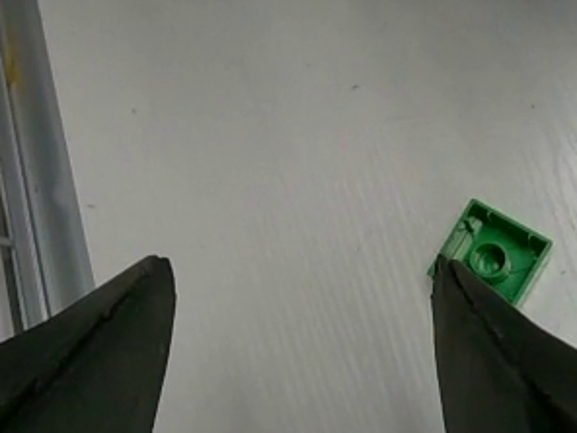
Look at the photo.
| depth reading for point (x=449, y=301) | 13.3 cm |
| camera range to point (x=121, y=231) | 33.6 cm |
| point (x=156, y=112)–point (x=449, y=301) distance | 23.6 cm |
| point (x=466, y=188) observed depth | 29.0 cm |
